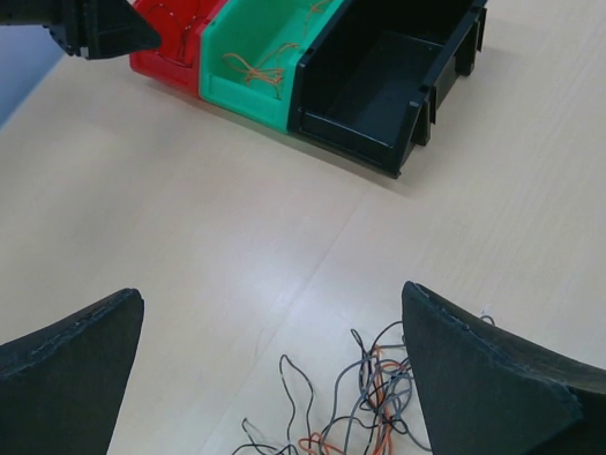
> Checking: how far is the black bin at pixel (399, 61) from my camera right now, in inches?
I'd say 18.7in.
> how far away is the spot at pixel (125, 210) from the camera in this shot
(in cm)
I'd estimate 48.5cm.
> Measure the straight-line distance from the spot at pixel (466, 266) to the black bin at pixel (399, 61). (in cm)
~22.8cm
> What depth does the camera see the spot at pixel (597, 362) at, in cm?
Close to 32.5cm.
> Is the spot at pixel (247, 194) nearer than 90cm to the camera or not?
yes
